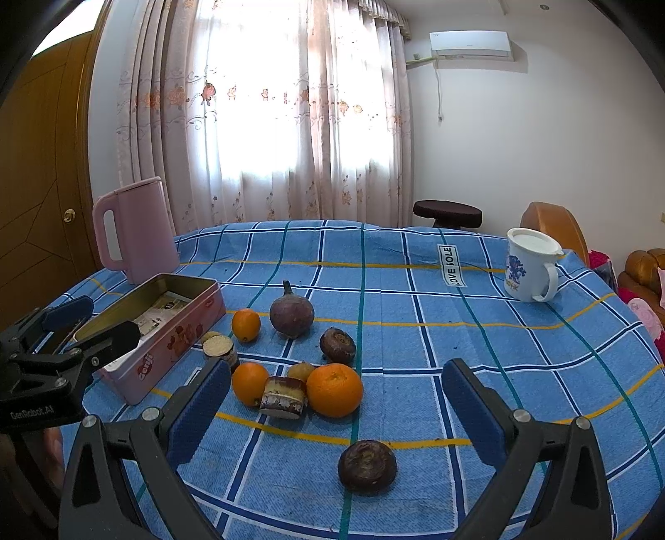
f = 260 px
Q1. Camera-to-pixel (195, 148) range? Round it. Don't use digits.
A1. ninety-one centimetres

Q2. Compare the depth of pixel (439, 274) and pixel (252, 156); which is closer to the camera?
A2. pixel (439, 274)

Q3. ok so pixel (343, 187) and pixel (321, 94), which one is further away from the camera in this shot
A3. pixel (343, 187)

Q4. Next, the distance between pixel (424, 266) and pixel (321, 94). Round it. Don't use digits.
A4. one hundred forty-seven centimetres

